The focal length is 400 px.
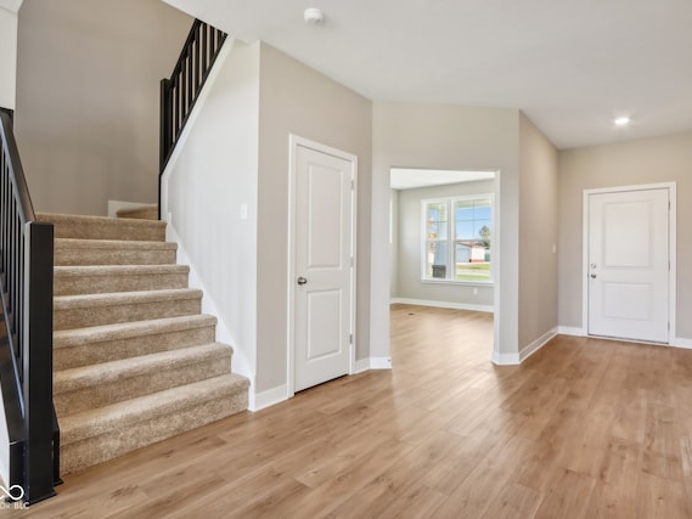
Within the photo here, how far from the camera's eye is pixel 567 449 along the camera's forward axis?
7.57ft

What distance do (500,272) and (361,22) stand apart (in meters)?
2.73

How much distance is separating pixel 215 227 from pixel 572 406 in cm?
311

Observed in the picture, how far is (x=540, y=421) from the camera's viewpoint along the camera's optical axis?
2697 millimetres

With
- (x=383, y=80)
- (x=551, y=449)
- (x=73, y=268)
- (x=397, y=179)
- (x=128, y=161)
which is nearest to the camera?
(x=551, y=449)

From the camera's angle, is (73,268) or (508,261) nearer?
(73,268)

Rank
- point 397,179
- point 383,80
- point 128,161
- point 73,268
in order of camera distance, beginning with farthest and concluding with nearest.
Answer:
1. point 397,179
2. point 128,161
3. point 383,80
4. point 73,268

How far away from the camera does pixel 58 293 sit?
2819 mm

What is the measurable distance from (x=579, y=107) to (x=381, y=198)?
2283mm

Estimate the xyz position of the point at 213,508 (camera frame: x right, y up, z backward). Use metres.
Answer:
(-0.59, -1.11, -1.80)

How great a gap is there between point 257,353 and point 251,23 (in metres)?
2.29

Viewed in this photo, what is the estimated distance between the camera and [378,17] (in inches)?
103

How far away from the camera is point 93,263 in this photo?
10.5 feet

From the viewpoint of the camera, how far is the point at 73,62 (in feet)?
14.5

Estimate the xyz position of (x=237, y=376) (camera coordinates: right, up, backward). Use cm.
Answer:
(-79, -85, -294)

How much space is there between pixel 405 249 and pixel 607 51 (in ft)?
20.6

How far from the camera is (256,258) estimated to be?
9.56 ft

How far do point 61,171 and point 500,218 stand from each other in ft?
15.3

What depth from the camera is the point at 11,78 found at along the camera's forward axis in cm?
264

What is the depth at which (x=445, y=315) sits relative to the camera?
730 centimetres

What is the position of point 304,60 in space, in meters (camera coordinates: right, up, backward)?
(-0.33, 1.60, -3.21)

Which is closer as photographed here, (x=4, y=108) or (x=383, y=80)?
(x=4, y=108)
